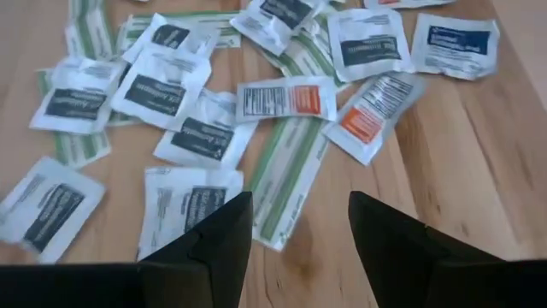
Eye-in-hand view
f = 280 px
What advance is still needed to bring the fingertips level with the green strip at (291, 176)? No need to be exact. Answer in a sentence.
The forward offset of the green strip at (291, 176) from the gripper's fingertips along the tool axis is 2 inches.
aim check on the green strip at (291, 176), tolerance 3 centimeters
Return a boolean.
True
